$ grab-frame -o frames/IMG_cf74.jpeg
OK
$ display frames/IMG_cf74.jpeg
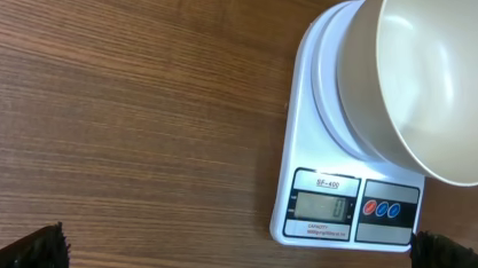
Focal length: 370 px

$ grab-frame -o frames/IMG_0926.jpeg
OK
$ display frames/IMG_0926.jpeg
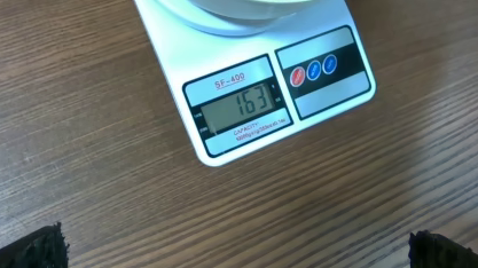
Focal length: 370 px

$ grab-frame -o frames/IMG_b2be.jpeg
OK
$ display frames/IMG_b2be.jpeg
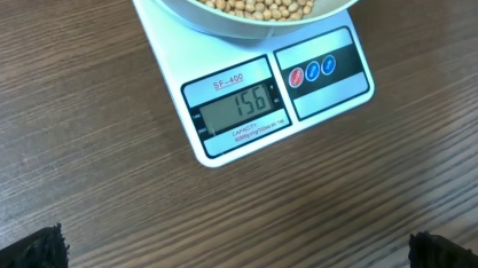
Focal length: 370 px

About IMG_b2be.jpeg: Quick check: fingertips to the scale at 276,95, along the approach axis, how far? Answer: 0.181m
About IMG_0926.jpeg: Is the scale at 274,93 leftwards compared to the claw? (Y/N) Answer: N
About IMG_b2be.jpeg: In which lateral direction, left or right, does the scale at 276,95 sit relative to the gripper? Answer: right
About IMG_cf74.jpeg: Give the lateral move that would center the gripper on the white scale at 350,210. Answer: right 0.086m
